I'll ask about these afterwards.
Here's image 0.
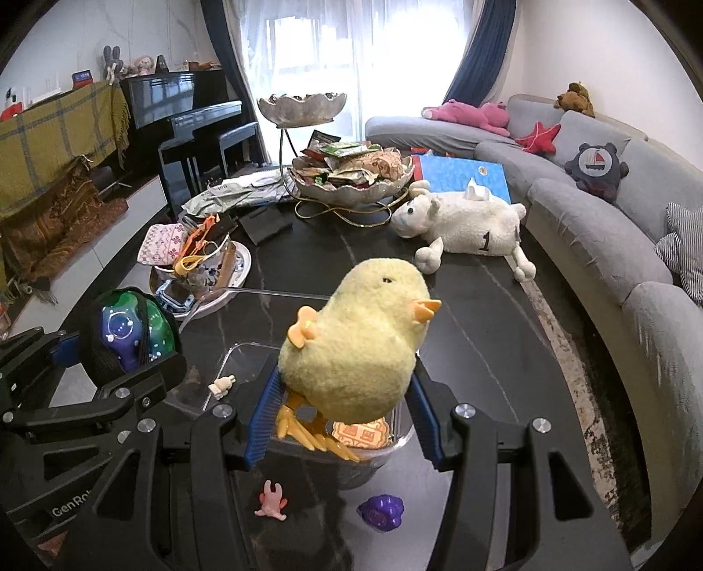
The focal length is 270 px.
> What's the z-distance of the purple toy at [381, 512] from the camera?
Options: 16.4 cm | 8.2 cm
16.4 cm
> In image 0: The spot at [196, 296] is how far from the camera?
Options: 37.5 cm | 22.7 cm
37.5 cm
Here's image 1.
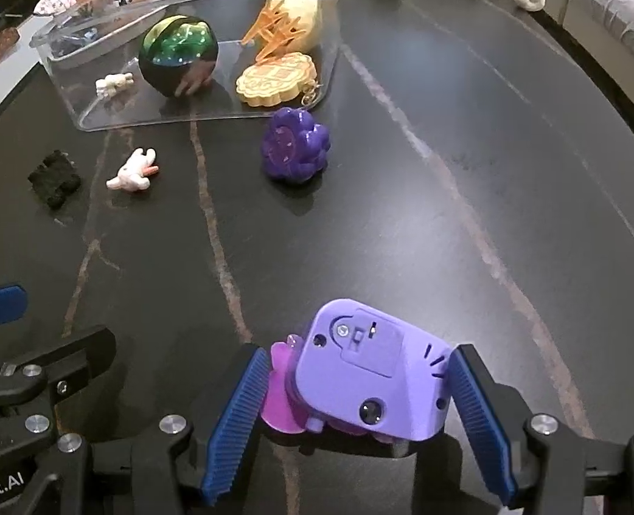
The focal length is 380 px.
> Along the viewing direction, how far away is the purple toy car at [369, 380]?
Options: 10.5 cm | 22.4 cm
10.5 cm
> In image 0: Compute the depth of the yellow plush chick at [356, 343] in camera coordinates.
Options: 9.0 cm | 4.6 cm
9.0 cm
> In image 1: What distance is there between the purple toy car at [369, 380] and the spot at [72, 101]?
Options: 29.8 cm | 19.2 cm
29.8 cm
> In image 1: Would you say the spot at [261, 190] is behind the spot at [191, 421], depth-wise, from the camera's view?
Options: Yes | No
Yes
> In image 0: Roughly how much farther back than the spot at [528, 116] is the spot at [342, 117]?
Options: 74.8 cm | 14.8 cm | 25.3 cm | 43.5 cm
74.8 cm
